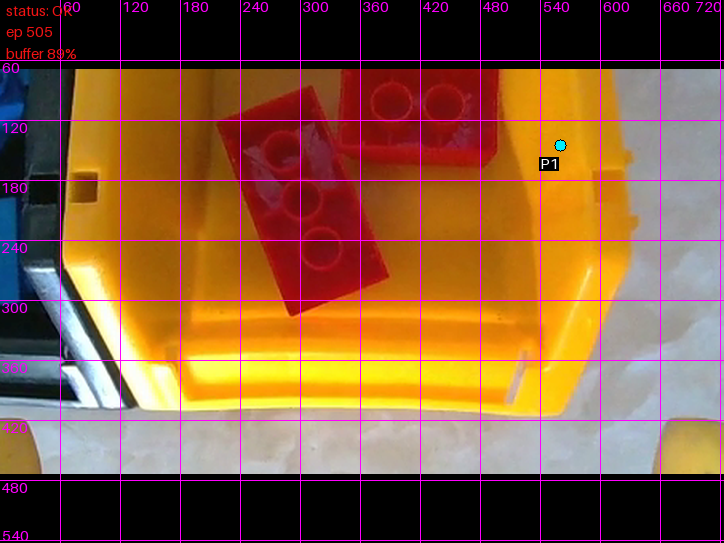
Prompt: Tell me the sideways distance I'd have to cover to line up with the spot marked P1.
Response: Roughly 2.0 inches to the right.

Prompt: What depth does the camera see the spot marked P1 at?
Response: Around 5.9 inches.

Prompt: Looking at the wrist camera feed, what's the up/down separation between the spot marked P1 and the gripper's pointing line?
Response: About 0.9 inches up.

